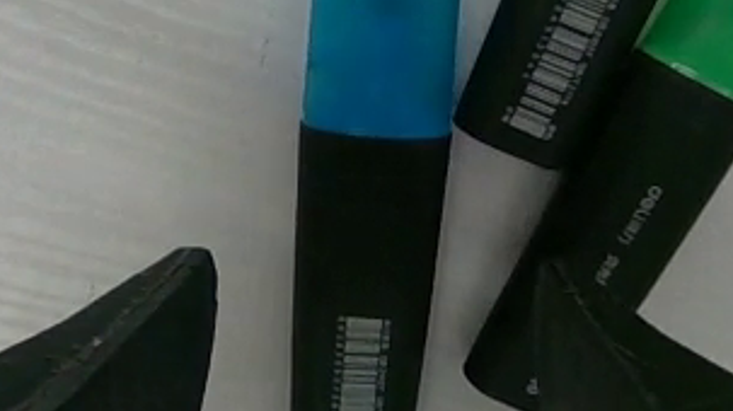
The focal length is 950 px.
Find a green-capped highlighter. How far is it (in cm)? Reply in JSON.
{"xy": [707, 71], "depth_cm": 16.6}
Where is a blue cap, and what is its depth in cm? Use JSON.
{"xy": [383, 3], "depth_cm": 15.7}
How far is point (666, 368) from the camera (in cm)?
9.6
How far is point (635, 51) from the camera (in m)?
0.171
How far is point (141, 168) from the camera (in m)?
0.180
